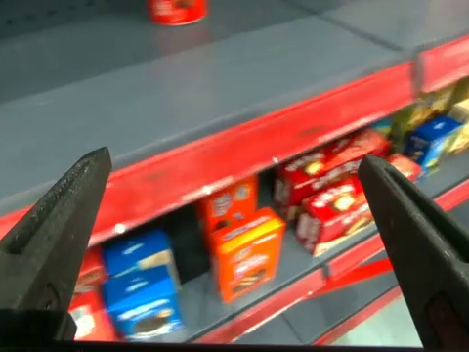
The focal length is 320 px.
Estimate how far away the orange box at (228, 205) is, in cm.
55.0
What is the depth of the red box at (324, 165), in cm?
65.3
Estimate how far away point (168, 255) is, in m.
0.500
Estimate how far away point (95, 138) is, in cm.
24.4
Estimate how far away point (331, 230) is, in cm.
55.8
